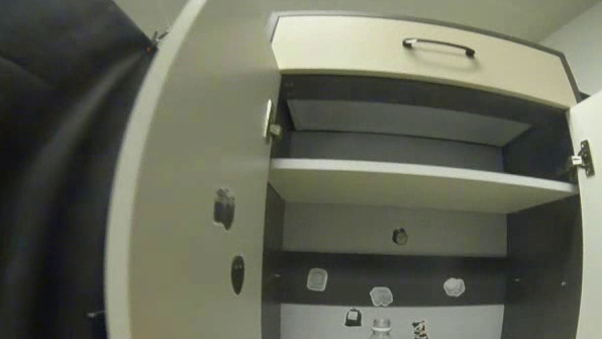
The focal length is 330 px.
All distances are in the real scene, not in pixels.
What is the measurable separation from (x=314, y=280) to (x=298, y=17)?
1.787 feet

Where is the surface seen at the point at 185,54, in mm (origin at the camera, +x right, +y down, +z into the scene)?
(-71, -83, 177)

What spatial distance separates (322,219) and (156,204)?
49.6 cm

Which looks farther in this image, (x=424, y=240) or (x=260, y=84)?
(x=424, y=240)

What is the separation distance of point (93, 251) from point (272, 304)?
1.468 feet

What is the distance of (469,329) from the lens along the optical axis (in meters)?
0.515

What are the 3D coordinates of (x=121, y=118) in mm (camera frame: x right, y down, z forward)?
(-470, -180, 755)

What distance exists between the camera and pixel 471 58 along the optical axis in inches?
17.11

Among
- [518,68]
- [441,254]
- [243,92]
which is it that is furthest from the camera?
[441,254]

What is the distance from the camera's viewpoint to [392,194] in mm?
527

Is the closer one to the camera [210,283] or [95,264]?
[210,283]

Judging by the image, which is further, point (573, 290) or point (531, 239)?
point (531, 239)

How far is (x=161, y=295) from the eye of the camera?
0.481 feet

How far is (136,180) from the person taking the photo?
13.7 centimetres

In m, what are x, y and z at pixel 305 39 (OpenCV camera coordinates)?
(-0.001, -0.231, 0.467)

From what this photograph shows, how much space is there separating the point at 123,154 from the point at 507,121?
61.0 cm

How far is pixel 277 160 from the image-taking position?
434mm

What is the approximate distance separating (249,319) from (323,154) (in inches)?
17.79

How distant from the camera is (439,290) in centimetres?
55.2

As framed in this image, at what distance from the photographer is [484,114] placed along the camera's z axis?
20.09 inches

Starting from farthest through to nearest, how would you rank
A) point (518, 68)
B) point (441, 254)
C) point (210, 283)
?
point (441, 254) → point (518, 68) → point (210, 283)

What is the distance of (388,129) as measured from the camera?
0.660 metres

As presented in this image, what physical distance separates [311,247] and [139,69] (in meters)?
0.755
